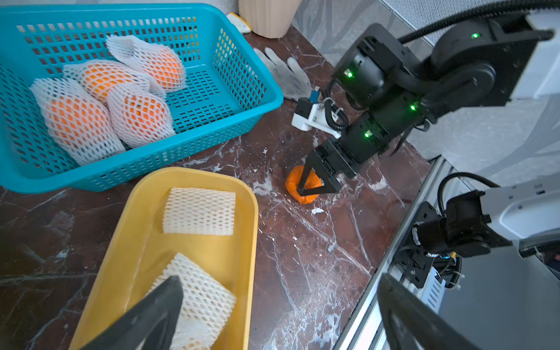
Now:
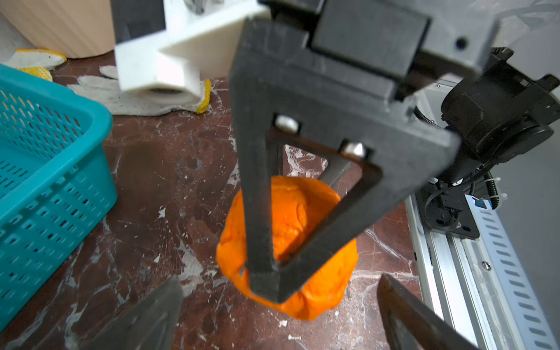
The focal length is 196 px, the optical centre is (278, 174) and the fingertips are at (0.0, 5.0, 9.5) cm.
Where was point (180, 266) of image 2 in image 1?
[263, 181]
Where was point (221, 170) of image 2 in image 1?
[301, 150]
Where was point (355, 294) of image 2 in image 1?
[334, 256]
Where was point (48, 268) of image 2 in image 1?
[214, 142]
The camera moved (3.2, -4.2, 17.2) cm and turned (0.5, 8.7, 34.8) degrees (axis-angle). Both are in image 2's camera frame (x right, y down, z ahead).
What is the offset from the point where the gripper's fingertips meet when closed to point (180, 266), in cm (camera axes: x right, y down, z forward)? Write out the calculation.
Match in image 1: (263, 181)
Lens distortion: small, but non-square pixels can throw off triangulation
Estimated depth ~ 20.6 cm
Right of the camera ~ -10.3 cm
Down from the camera ~ 9.0 cm
Offset = (right, down, depth) - fingertips = (-10.3, 9.0, 20.6) - (0.0, 5.0, 9.5) = (-10.3, 4.0, 11.1) cm
Between the fingers? no
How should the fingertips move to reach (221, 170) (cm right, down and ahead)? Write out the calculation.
Match in image 1: (301, 150)
Lens distortion: small
Corrected for the turn = (301, 150) rotated by (-0.5, -8.7, -34.8) degrees = (256, 152)
Shift in x = 256 - 221 = 35 px
Pixels from centre = 256 - 278 = -22 px
Depth = (focal length * move right - pixels from centre * move ahead) / shift = (196 * 3.2 - (-22) * 17.2) / 35 = (627.2 - (-378.4)) / 35 = 1005.6 / 35 = 28.7 cm
Right of the camera = (x - centre x) * depth / focal length = (221 - 278) * 28.7 / 196 = -8.3 cm
Down from the camera = (y - centre y) * depth / focal length = (170 - 174) * 28.7 / 196 = -0.6 cm
Offset = (right, down, depth) - fingertips = (-8.3, -0.6, 28.7) - (0.0, 5.0, 9.5) = (-8.3, -5.6, 19.2) cm
Between the fingers? no
